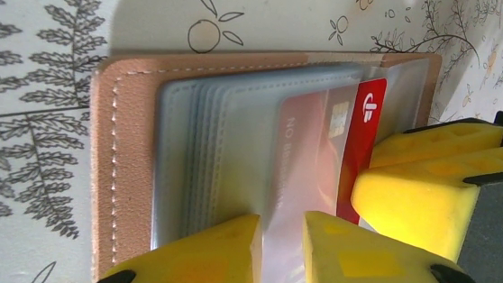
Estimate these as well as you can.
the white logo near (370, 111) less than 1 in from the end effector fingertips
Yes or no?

No

